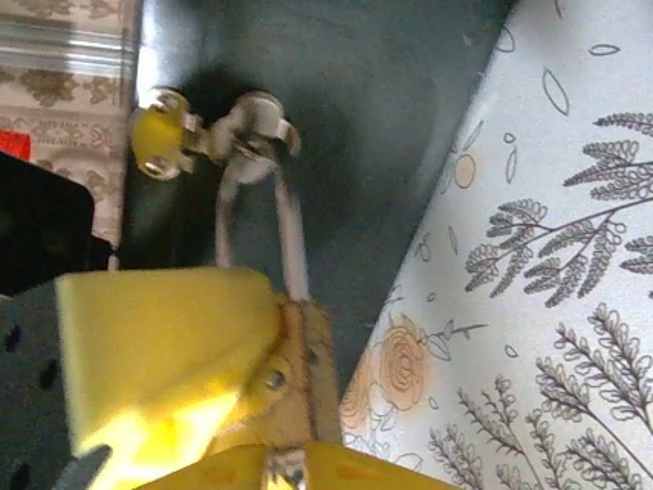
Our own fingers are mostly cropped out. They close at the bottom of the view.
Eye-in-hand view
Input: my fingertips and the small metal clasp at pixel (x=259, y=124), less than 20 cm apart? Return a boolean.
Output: True
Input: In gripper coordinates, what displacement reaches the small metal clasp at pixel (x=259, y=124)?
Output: Left 0.5 cm, up 3.9 cm, forward 6.3 cm
